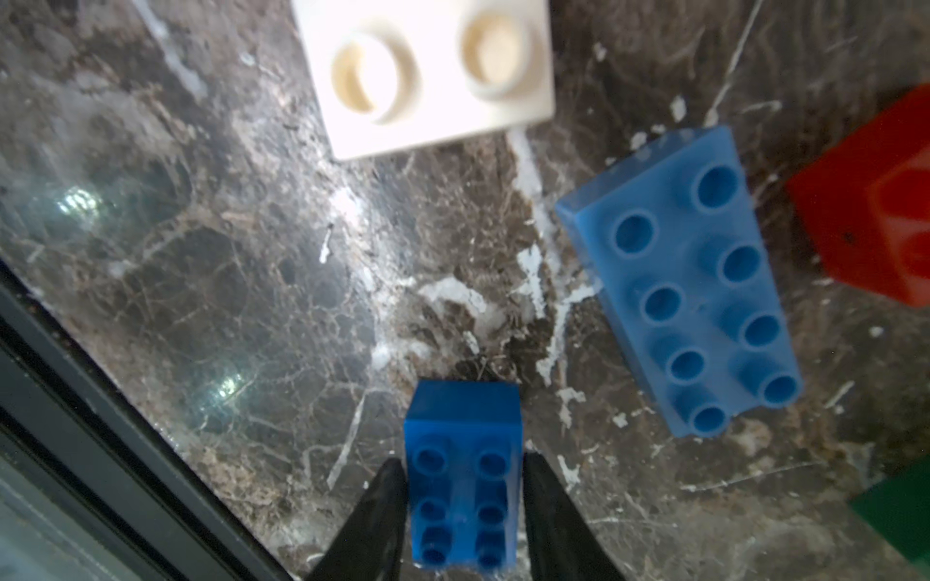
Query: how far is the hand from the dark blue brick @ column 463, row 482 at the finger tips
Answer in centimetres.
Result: 0.6 centimetres
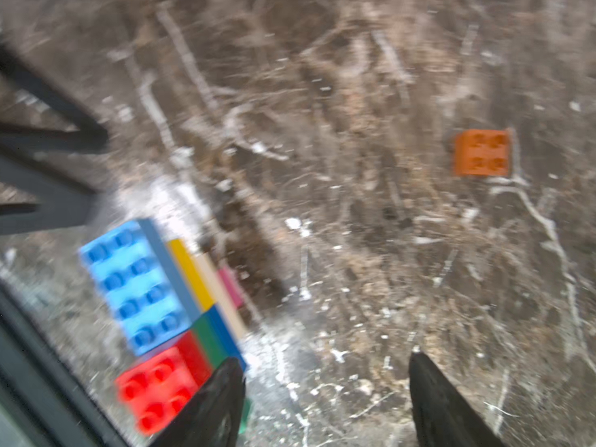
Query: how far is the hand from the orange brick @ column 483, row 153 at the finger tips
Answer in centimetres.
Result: 19.0 centimetres
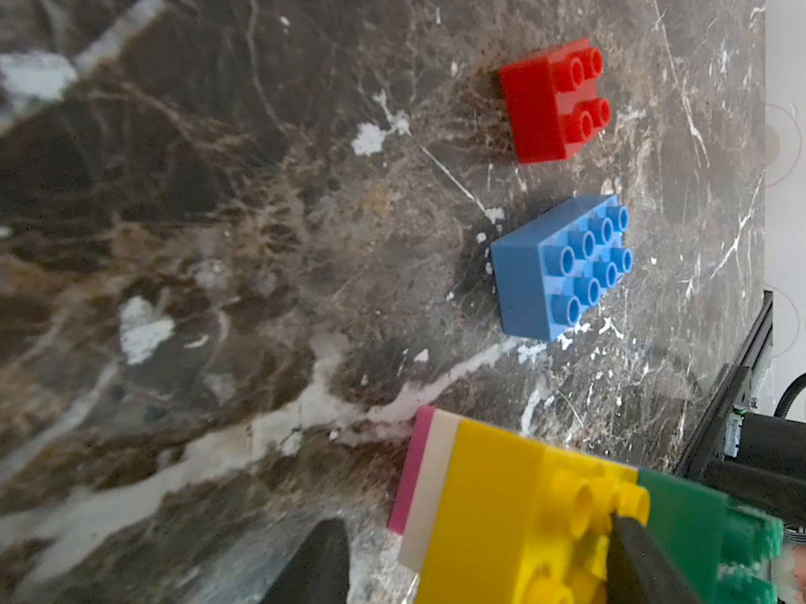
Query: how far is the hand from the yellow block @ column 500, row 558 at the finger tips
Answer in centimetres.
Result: 1.5 centimetres
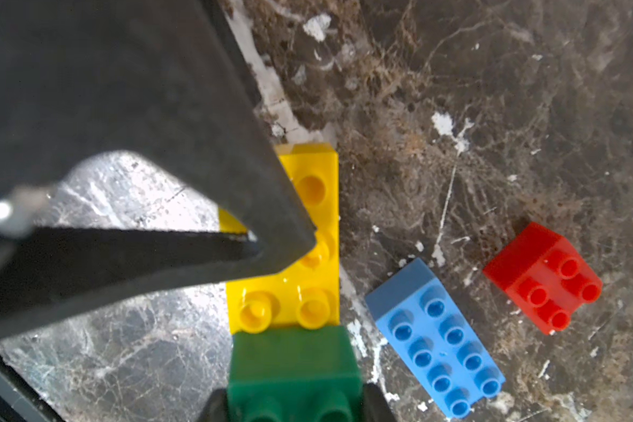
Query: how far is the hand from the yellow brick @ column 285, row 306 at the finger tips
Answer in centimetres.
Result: 2.5 centimetres
